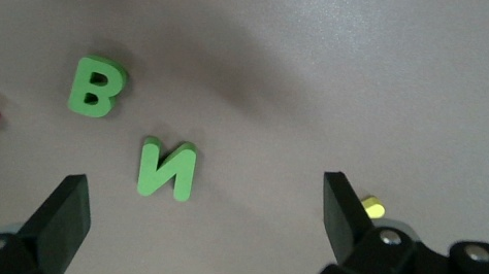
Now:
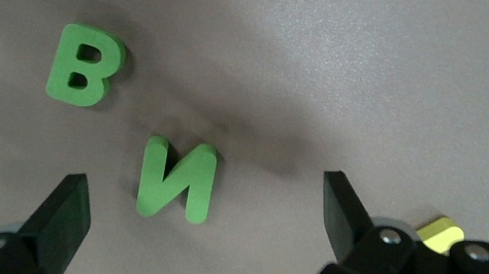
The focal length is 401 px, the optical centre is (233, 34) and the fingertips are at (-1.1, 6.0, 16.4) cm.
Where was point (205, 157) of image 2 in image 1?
[187, 154]
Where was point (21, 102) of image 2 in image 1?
[49, 113]
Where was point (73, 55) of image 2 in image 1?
[87, 80]
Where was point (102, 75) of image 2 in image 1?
[109, 94]
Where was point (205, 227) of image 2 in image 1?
[189, 203]
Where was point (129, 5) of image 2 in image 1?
[128, 40]
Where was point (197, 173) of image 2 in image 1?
[182, 165]
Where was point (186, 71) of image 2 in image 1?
[172, 89]
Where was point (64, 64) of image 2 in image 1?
[80, 87]
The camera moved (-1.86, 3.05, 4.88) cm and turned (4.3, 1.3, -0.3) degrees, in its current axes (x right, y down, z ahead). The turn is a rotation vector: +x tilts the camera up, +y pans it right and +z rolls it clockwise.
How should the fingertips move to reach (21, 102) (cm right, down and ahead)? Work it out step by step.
Match in image 1: (49, 113)
Lens distortion: small
Without the rotation = (49, 113) rotated by (-4.3, -1.3, 0.3) degrees = (34, 145)
Shift in y = 145 - 102 = 43 px
Pixels from centre = 145 - 34 = 111 px
Depth = (focal length * move down - pixels from centre * move ahead) / shift = (401 * 3.05 - 111 * 4.88) / 43 = (1223.05 - 541.68) / 43 = 681.37 / 43 = 15.8 cm
Right of the camera = (x - centre x) * depth / focal length = (21 - 233) * 15.8 / 401 = -8.4 cm
Down from the camera = (y - centre y) * depth / focal length = (102 - 34) * 15.8 / 401 = 2.7 cm
From the fingertips = (right, down, depth) - fingertips = (-8.4, 2.7, 15.8) - (-1.1, 6.0, 16.4) = (-7.3, -3.3, -0.6) cm
If I closed now, would that point be between the fingertips? no
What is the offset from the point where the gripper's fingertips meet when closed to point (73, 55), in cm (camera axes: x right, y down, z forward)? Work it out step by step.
Match in image 1: (87, 80)
Lens distortion: small
Without the rotation = (87, 80) rotated by (-4.3, -1.3, 0.3) degrees = (75, 111)
Shift in y = 111 - 55 = 56 px
Pixels from centre = 111 - 34 = 77 px
Depth = (focal length * move down - pixels from centre * move ahead) / shift = (401 * 3.05 - 77 * 4.88) / 56 = (1223.05 - 375.76) / 56 = 847.29 / 56 = 15.1 cm
Right of the camera = (x - centre x) * depth / focal length = (73 - 233) * 15.1 / 401 = -6.0 cm
Down from the camera = (y - centre y) * depth / focal length = (55 - 34) * 15.1 / 401 = 0.8 cm
From the fingertips = (right, down, depth) - fingertips = (-6.0, 0.8, 15.1) - (-1.1, 6.0, 16.4) = (-4.9, -5.2, -1.3) cm
If I closed now, would that point be between the fingertips? no
